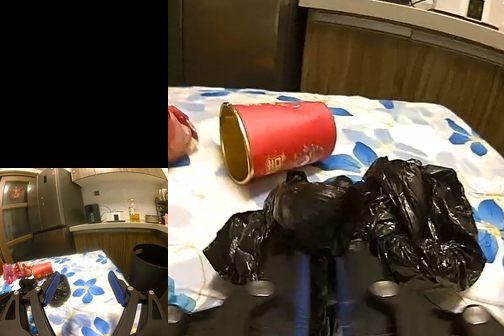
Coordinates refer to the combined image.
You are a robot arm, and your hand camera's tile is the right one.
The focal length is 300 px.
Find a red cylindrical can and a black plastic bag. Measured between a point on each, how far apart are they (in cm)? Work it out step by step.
Red cylindrical can: pixel (277, 140), depth ≈ 20.9 cm
Black plastic bag: pixel (375, 218), depth ≈ 15.8 cm
Offset in the image plane ≈ 7.6 cm
Depth offset = 20.9 - 15.8 = 5.1 cm
Distance = sqrt(offset in the image plane^2 + depth offset^2) = sqrt(7.6^2 + 5.1^2) = 9.2 cm
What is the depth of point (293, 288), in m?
0.08
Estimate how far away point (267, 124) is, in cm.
20.8
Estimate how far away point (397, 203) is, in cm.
16.4
